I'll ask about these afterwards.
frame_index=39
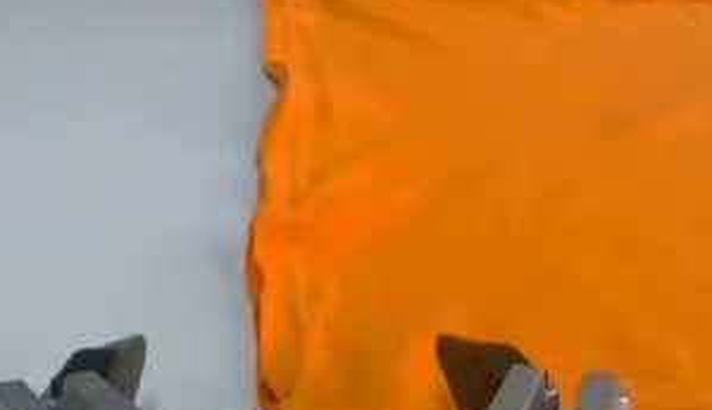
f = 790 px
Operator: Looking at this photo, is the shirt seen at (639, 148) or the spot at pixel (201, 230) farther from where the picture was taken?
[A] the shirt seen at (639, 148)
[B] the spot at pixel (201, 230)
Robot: A
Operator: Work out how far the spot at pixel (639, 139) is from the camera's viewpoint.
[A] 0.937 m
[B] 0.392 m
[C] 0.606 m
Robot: B
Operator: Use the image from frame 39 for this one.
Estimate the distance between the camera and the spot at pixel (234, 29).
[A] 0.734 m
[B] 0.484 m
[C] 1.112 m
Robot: B
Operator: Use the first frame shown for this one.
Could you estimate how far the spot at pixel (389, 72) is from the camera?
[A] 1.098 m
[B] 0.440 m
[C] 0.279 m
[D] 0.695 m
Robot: B
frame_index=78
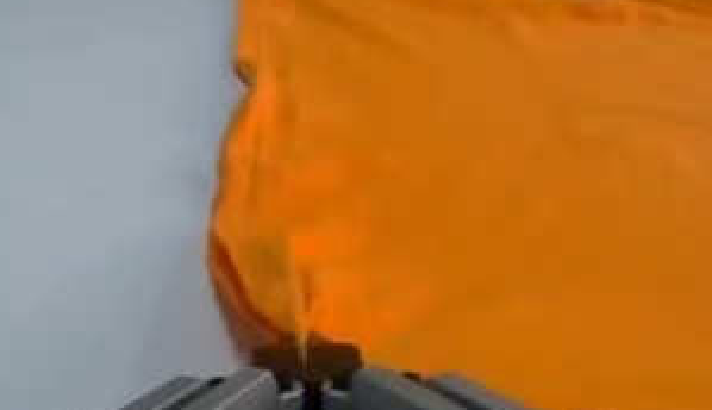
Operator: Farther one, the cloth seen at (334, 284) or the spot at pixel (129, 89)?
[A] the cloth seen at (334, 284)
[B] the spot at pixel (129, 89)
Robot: B
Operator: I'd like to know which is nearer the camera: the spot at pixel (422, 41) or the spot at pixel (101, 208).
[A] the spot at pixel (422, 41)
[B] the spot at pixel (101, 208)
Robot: B
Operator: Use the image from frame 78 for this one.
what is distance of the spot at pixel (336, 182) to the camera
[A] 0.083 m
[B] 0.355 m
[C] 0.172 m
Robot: B
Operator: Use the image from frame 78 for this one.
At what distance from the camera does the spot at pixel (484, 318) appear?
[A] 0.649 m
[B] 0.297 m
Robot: B
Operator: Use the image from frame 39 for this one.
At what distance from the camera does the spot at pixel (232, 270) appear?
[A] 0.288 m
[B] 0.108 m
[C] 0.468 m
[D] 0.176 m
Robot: A
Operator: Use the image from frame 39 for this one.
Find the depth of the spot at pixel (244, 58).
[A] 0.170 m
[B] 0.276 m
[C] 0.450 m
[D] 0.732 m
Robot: C
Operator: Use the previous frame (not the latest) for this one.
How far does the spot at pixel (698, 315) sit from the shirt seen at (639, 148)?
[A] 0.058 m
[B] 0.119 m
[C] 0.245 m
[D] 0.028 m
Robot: B
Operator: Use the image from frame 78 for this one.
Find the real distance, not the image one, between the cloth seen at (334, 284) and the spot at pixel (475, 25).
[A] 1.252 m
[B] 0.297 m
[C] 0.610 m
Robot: B
